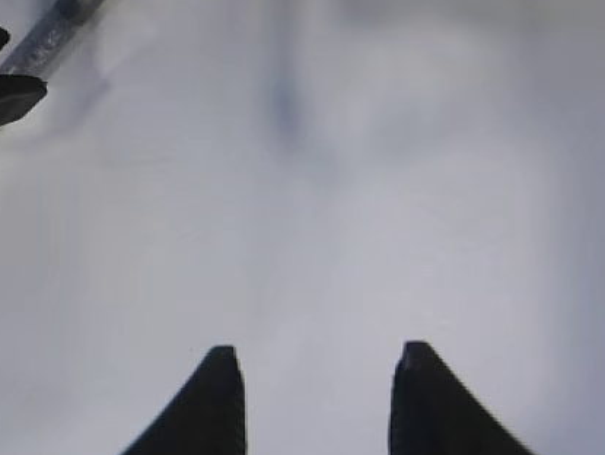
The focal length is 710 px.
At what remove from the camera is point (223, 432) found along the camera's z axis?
0.310 ft

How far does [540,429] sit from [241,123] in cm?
18.6

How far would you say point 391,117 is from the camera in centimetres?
29.8

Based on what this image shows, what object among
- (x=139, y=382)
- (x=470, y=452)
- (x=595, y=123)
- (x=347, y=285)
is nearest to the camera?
(x=470, y=452)

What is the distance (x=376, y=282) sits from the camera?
1.028 ft

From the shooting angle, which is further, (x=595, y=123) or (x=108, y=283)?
(x=108, y=283)

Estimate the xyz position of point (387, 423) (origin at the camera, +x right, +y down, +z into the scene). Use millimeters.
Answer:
(38, 89, 325)

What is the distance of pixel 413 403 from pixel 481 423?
0.036 ft

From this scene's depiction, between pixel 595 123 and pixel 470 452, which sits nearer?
pixel 470 452

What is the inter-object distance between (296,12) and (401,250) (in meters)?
0.110

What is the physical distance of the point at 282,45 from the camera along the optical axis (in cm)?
30.2

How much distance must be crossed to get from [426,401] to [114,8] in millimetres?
267

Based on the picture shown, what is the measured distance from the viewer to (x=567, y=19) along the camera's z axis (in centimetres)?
27.7

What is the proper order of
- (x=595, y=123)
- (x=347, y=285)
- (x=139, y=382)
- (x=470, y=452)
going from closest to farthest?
(x=470, y=452) → (x=595, y=123) → (x=347, y=285) → (x=139, y=382)

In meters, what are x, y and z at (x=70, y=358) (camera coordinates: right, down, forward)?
(-0.112, 0.063, 0.352)

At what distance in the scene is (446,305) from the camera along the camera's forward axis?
30.9 cm

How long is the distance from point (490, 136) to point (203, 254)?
13.7 centimetres

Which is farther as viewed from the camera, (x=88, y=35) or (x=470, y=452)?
(x=88, y=35)

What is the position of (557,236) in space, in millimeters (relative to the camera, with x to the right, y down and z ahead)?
(105, 4, 294)

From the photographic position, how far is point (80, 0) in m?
0.305

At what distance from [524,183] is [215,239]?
13.7 cm

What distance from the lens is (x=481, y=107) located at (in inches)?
11.43

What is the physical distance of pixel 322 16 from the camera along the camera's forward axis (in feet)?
0.972
